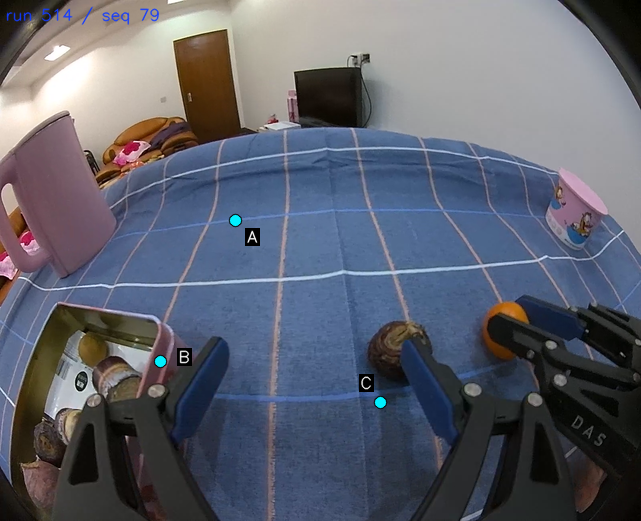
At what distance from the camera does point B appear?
The scene depth at point B is 9.8 cm.
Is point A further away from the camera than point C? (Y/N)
Y
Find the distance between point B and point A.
The estimated distance from point A to point B is 18.3 cm.
